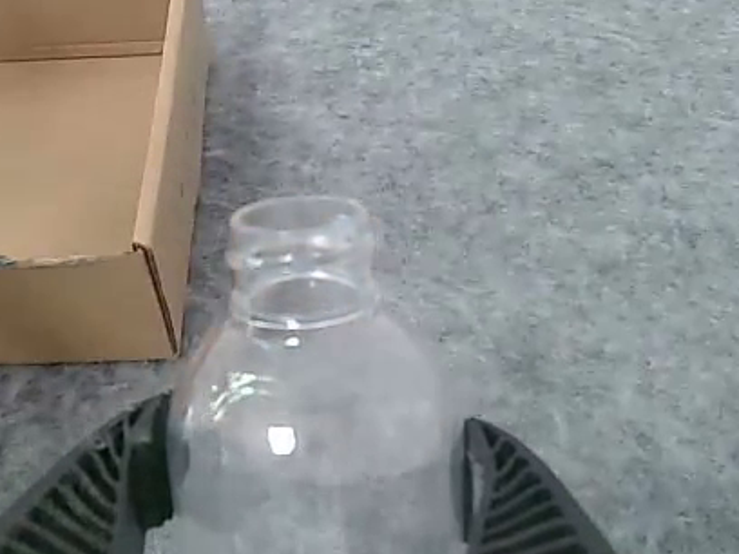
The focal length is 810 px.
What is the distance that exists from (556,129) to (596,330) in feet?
0.288

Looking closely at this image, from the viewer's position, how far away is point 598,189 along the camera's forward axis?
0.912 feet

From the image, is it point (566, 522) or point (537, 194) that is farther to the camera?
point (537, 194)

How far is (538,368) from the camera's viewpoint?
0.772ft

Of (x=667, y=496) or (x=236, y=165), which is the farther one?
(x=236, y=165)

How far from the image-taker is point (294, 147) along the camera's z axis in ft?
0.976

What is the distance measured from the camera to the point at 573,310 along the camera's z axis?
247mm

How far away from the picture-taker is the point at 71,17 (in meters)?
0.320

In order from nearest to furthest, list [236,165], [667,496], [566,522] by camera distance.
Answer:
[566,522] < [667,496] < [236,165]

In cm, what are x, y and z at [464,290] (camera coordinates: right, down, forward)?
(2.9, 0.4, 25.2)

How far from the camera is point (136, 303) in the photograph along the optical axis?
0.220m

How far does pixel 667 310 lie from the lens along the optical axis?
0.810 feet

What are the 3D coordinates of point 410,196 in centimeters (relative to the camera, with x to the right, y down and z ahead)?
(1.4, -2.7, 27.8)

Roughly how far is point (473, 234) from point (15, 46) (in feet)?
0.680

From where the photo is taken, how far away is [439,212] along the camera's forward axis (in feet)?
0.893

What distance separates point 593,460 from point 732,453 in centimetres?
3.6

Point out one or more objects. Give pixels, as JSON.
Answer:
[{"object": "uncapped bottle", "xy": [307, 469]}]

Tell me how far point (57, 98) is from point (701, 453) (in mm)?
260
